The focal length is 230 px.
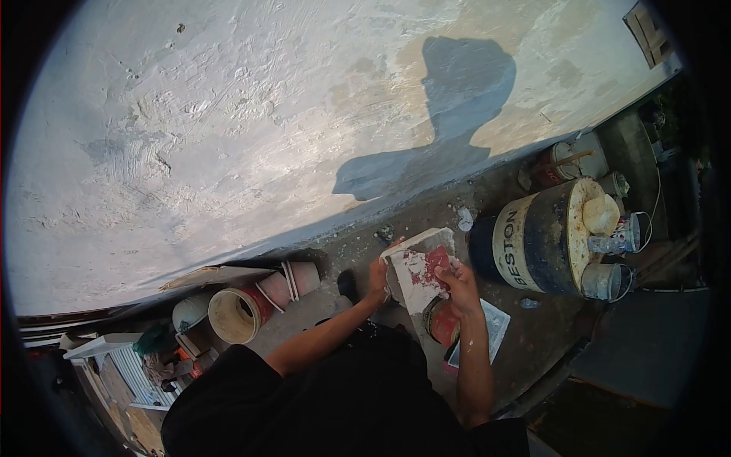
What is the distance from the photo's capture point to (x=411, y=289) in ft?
1.366

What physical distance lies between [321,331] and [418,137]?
436mm

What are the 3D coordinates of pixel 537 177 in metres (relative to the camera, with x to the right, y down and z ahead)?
(1.561, -0.463, 1.628)

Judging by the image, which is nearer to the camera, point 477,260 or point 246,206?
point 246,206

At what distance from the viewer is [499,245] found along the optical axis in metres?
1.150

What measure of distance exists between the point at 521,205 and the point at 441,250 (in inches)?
36.92

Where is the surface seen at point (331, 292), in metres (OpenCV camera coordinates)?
(-0.203, 0.404, 1.455)

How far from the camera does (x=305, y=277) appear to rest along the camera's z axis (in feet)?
4.222

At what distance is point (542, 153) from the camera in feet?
4.931

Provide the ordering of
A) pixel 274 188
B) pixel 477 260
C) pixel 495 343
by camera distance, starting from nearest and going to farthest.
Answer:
pixel 274 188 → pixel 495 343 → pixel 477 260

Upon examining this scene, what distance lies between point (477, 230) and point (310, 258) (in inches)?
47.14

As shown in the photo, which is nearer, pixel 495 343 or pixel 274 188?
pixel 274 188

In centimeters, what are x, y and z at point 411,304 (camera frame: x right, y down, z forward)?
(9.0, 13.9, 40.9)

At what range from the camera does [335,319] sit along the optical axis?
41.2 centimetres

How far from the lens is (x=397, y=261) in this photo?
1.384 ft

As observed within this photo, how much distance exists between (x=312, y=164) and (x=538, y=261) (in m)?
1.027

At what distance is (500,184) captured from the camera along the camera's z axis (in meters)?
1.609

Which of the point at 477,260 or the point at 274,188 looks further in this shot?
the point at 477,260

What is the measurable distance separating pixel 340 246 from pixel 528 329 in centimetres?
176.9

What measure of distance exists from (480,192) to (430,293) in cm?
146.2

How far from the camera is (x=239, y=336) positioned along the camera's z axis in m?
1.112

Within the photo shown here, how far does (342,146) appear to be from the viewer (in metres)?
0.378

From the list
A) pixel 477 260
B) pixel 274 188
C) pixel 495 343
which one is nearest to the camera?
pixel 274 188
